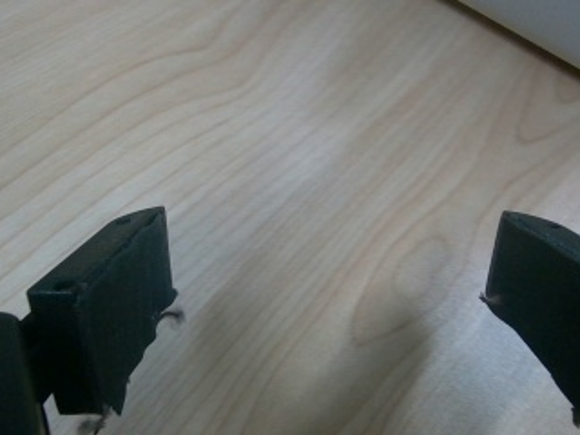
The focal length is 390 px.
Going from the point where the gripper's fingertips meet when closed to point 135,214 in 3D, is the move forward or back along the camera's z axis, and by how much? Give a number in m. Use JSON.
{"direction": "back", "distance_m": 0.022}

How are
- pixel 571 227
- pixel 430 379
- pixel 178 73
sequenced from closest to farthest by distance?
pixel 430 379, pixel 571 227, pixel 178 73

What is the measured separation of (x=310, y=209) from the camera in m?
0.130

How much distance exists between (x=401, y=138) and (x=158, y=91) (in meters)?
0.093

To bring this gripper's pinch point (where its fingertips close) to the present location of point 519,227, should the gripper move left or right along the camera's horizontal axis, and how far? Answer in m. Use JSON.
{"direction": "right", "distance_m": 0.038}

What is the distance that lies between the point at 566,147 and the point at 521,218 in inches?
3.16

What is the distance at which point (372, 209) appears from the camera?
0.428ft

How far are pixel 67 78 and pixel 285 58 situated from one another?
8.5 cm

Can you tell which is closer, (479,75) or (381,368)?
(381,368)

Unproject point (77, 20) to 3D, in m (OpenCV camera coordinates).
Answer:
(-0.090, -0.084, 0.166)

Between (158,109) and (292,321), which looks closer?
(292,321)

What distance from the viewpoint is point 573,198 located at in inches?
5.28

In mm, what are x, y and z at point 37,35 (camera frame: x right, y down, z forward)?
(-105, -75, 161)

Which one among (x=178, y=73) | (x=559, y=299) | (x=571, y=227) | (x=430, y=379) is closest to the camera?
(x=559, y=299)

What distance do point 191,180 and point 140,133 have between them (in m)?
0.028

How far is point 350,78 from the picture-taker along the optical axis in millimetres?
154

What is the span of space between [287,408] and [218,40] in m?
0.140

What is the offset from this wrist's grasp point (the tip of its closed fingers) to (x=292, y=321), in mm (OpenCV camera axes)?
(-10, 24, 2)

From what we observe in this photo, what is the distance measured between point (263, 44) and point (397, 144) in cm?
7.0

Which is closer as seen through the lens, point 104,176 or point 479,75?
point 104,176

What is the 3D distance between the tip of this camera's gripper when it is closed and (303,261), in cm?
1.4

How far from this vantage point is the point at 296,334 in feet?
0.371

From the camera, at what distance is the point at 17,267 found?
12.0 centimetres

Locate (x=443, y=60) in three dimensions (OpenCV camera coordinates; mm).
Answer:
(63, -64, 160)

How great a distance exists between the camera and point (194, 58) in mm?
157

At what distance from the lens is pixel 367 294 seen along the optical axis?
0.118 m

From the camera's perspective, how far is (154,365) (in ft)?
0.357
